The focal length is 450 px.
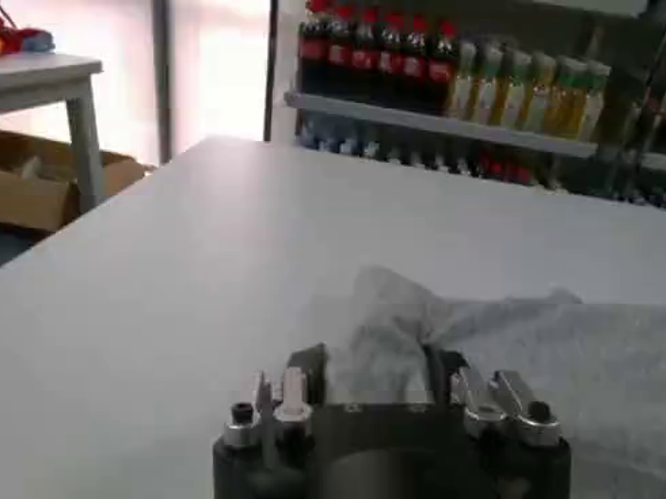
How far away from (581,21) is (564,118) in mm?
255

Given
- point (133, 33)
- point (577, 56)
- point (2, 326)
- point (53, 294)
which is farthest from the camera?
point (133, 33)

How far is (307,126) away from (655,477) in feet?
4.145

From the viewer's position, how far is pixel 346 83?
3.988 feet

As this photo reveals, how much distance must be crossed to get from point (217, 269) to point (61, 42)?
2220 millimetres

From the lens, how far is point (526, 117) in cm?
117.7

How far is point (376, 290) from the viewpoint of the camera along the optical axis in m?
0.254

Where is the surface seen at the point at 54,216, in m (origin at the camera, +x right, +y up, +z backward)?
(-1.051, 0.125, -1.726)

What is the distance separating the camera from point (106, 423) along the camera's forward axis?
17.3cm

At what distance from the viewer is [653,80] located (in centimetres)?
104.3

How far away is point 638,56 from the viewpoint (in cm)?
108.7

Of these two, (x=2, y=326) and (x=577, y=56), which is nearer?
(x=2, y=326)

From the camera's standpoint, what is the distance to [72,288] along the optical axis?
24.0 centimetres

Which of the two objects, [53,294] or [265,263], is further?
[265,263]

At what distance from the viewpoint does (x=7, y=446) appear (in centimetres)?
16.2

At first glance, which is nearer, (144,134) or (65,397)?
(65,397)

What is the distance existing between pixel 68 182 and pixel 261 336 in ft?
5.993

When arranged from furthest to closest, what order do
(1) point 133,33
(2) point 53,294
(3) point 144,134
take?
(3) point 144,134 → (1) point 133,33 → (2) point 53,294

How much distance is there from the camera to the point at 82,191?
1.078 metres

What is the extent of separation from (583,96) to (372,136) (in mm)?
567

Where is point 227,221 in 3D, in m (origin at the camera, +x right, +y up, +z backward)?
(-0.075, 0.020, -0.321)

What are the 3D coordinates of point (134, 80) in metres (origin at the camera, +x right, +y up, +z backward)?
(-0.868, 0.741, -1.998)

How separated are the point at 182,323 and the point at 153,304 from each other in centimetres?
2.2
